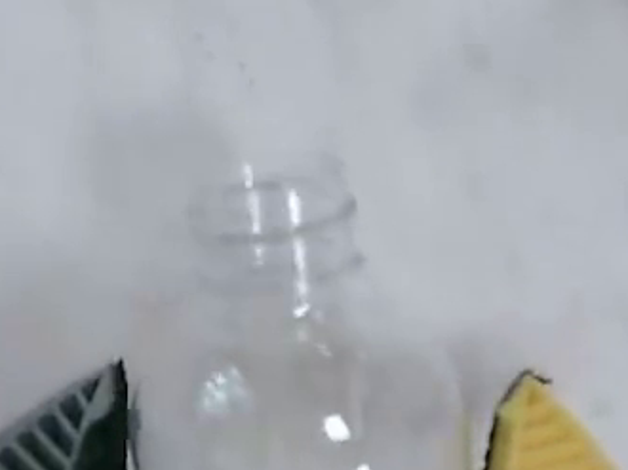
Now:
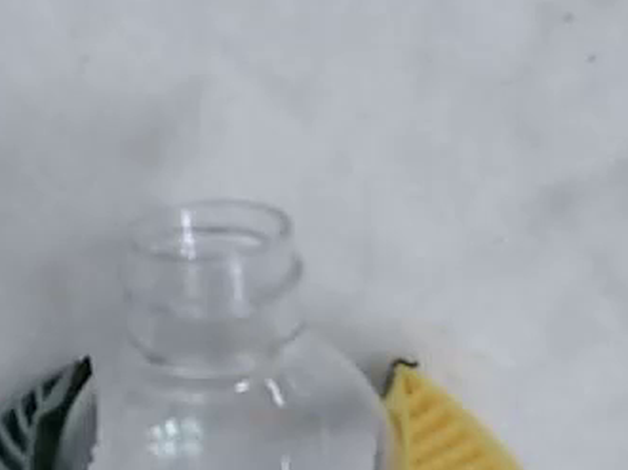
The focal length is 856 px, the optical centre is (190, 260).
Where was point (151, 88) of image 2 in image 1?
out of view
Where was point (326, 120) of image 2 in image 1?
[39, 176]
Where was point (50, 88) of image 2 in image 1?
out of view
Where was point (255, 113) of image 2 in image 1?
out of view
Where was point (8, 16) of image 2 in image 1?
out of view
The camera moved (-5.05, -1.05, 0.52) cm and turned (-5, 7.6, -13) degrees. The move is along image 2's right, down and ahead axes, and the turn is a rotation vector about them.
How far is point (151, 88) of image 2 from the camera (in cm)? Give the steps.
Match in image 1: out of view, so can't triangulate
Depth ≈ 11.0 cm
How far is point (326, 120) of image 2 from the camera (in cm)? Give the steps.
Match in image 1: (39, 176)
Lens distortion: small
Without the rotation = (39, 176) rotated by (5, -7.6, 13) degrees = (-51, 50)
Disparity in x = -51 − 326 = -377 px
Pixels from centre = -51 − 190 = -241 px
Depth = (focal length × move right − pixels from centre × move ahead) ÷ disparity = (856 × (-5.05) − (-241) × 0.52) ÷ (-377) = (-4322.8 − (-125.32)) ÷ (-377) = -4197.48 ÷ (-377) = 11.1 cm
